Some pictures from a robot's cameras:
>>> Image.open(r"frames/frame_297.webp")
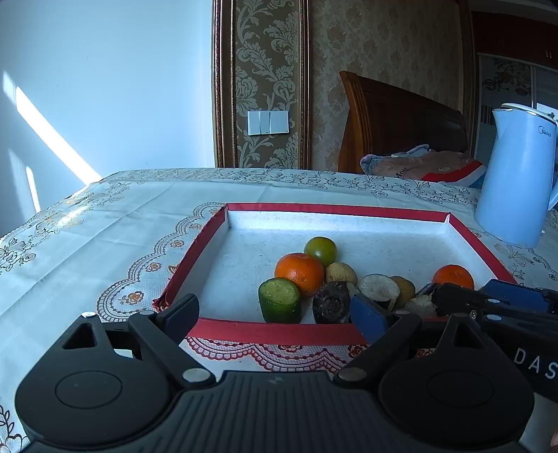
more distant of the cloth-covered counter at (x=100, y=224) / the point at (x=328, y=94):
The point at (x=328, y=94)
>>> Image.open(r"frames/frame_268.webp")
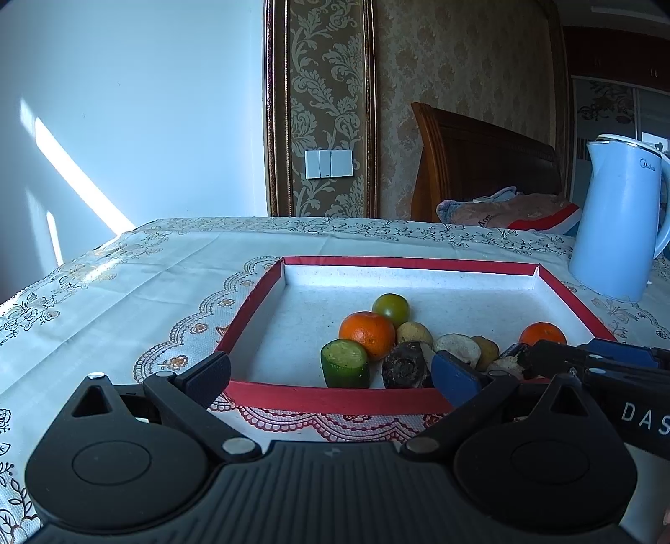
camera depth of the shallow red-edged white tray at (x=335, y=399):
17 centimetres
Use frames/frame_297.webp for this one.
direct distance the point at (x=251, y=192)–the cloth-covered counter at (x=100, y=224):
27 centimetres
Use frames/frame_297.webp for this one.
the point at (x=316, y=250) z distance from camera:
25 centimetres
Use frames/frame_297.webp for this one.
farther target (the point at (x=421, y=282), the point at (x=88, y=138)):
The point at (x=88, y=138)
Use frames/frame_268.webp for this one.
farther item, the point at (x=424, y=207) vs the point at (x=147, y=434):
The point at (x=424, y=207)
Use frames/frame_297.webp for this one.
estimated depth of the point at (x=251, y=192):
48 centimetres
